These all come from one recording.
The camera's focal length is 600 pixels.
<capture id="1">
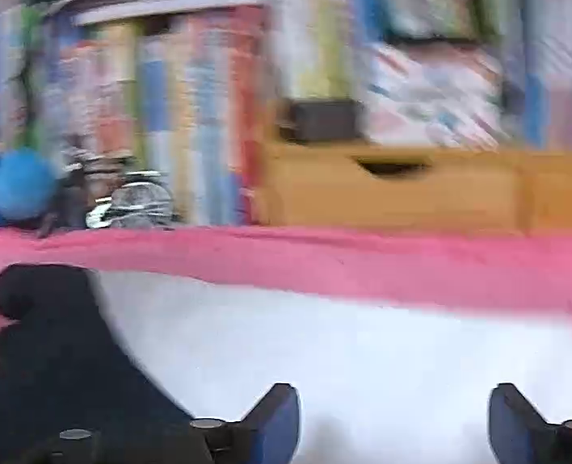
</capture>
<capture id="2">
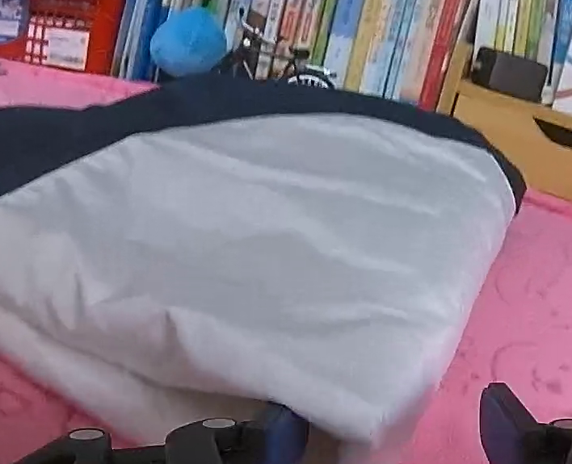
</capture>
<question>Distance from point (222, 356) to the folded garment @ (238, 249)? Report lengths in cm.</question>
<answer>4.7 centimeters</answer>
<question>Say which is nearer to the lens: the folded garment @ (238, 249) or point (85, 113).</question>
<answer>the folded garment @ (238, 249)</answer>
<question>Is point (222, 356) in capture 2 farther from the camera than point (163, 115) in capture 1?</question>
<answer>no</answer>
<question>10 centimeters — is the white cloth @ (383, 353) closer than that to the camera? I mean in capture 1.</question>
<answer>no</answer>
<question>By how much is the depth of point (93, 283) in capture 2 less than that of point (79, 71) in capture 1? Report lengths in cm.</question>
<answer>42.9 centimeters</answer>
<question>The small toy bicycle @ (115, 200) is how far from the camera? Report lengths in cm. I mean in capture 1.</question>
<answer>61.9 centimeters</answer>
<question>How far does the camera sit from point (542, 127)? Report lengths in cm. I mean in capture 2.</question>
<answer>54.1 centimeters</answer>
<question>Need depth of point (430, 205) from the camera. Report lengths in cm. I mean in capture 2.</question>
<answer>24.8 centimeters</answer>
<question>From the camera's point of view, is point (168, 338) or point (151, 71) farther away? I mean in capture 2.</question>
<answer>point (151, 71)</answer>
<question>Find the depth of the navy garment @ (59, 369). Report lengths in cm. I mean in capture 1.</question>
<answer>24.8 centimeters</answer>
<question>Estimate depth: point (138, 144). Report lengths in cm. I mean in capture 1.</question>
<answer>63.8 centimeters</answer>
